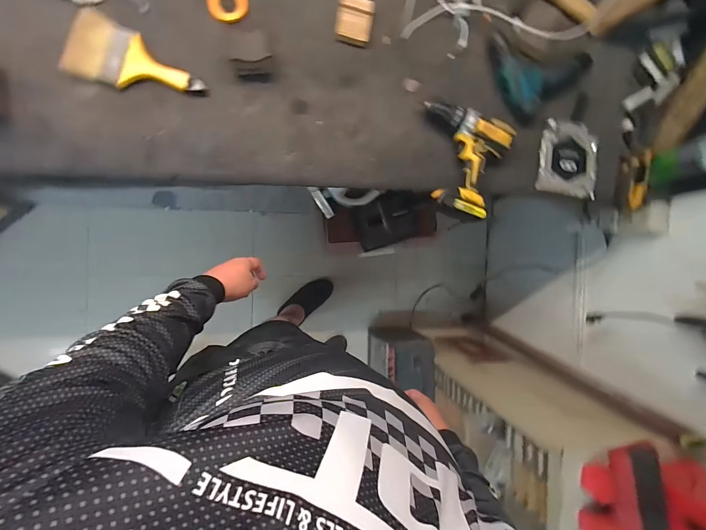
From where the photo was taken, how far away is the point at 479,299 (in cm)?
164.5

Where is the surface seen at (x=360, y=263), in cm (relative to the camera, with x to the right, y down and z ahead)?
(3.4, -0.5, 149.6)

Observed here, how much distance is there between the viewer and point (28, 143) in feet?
1.997

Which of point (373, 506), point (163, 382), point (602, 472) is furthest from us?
point (602, 472)

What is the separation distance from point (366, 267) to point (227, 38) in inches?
39.46

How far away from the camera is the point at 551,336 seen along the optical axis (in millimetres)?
1189

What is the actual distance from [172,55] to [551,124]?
2.524 ft

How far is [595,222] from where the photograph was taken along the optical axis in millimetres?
938

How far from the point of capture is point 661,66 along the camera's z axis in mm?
773

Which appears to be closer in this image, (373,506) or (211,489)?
(211,489)

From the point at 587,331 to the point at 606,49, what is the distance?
0.737m

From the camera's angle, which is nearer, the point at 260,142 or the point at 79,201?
the point at 260,142

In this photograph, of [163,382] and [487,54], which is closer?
[163,382]

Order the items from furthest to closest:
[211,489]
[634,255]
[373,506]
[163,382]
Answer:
[634,255], [163,382], [373,506], [211,489]

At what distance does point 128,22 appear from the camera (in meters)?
0.606

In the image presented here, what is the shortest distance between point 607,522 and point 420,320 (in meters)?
0.893

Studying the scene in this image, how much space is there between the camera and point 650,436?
70.9 centimetres

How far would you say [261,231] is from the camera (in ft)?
4.728

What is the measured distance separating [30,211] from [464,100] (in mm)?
1466

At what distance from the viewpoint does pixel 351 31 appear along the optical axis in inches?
26.21

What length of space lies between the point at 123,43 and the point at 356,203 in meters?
0.622

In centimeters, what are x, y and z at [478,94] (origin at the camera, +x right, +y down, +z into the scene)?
(26.0, -35.3, 71.7)

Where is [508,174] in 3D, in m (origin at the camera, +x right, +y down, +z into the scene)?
(0.601, -0.349, 1.341)
